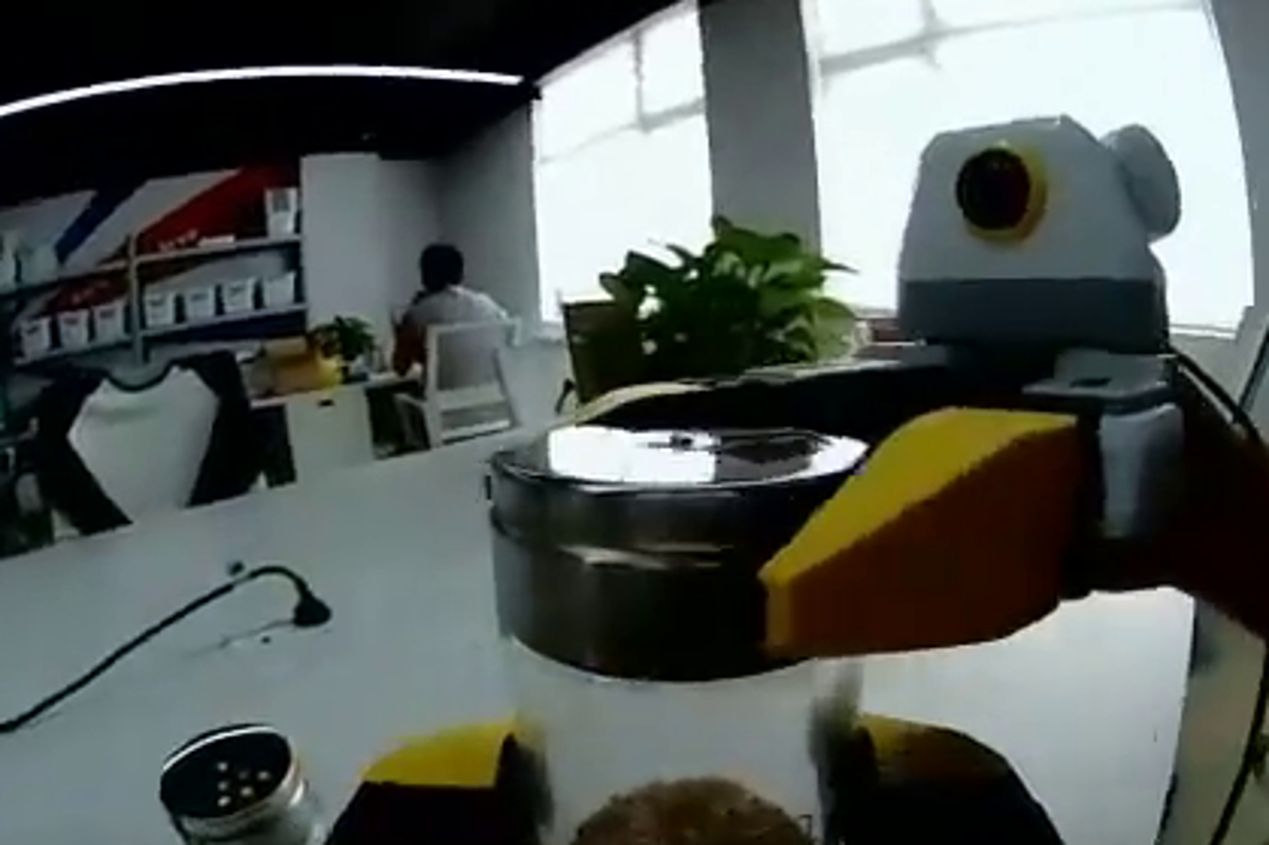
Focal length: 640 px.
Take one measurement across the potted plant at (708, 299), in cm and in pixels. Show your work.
Actual span ≈ 39.4 cm
Edges: (593, 318), (832, 279)
Span in pixels = √((832 − 593)² + (318 − 279)²) = 242 px
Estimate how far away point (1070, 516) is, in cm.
7.0
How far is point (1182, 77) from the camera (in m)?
1.403
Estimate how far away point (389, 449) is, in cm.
291.7
